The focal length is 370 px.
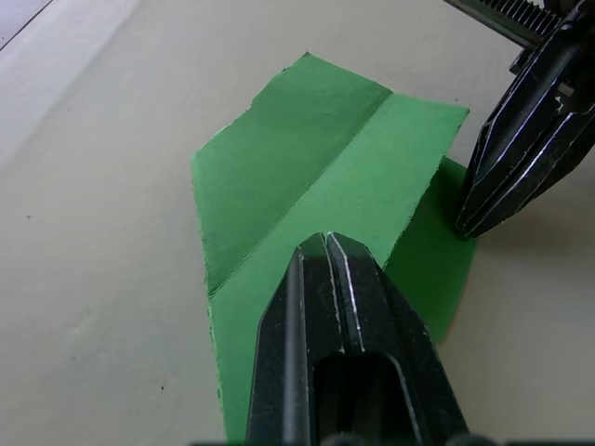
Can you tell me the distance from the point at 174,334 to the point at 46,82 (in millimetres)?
154

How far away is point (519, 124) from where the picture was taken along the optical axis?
12.4 cm

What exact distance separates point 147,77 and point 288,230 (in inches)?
5.00

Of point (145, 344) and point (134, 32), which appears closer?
point (145, 344)

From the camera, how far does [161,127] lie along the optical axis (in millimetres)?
166

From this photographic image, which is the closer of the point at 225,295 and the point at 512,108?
the point at 225,295

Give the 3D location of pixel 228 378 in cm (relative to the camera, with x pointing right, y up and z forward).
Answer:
(-1.6, -3.7, 8.7)

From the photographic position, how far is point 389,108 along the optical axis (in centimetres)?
14.5

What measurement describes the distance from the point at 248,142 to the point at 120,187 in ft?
0.189

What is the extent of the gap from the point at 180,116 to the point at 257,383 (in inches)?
5.61

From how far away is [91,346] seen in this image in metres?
0.114

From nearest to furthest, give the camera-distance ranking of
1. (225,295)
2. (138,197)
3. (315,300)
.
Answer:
(315,300)
(225,295)
(138,197)

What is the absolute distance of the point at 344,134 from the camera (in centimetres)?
13.6

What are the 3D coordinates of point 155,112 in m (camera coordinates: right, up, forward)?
(-0.066, 0.051, 0.171)

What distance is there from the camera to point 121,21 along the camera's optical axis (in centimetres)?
21.0

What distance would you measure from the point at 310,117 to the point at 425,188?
0.168ft

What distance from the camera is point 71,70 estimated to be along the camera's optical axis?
188 mm

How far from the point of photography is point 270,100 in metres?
0.145

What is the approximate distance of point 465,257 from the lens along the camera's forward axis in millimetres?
132

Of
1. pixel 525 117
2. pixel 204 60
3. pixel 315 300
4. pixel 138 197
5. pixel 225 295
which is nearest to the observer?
pixel 315 300

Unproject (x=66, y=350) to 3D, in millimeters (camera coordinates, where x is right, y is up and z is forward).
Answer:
(-72, -40, 113)

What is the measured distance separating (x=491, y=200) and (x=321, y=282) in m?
0.091

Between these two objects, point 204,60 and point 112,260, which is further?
point 204,60
